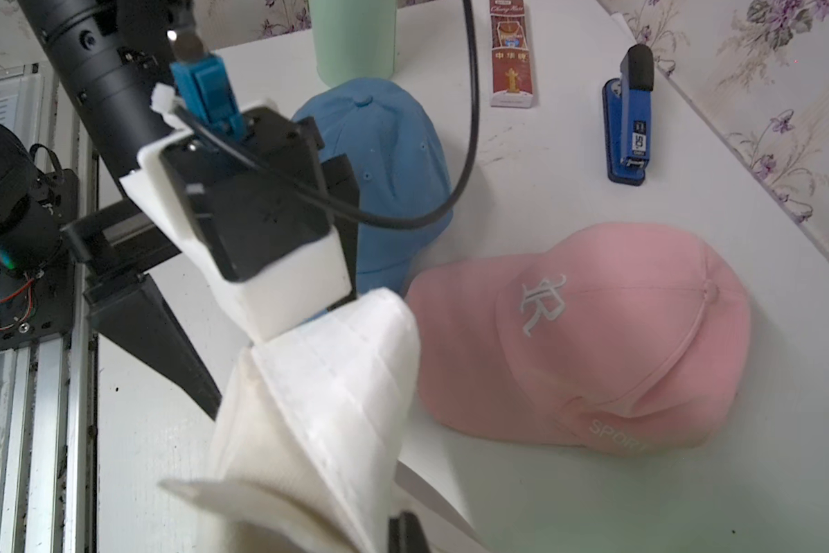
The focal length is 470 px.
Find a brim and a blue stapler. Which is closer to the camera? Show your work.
Brim: at (471, 396), depth ≈ 38.2 cm
Blue stapler: at (628, 122), depth ≈ 50.0 cm
Comparison: 38.2 < 50.0
Answer: brim
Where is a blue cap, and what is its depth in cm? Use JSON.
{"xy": [374, 125], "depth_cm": 40.1}
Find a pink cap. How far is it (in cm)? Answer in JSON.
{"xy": [586, 344], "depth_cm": 33.5}
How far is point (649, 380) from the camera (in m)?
0.33
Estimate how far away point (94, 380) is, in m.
0.44
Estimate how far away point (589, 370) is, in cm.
33.6
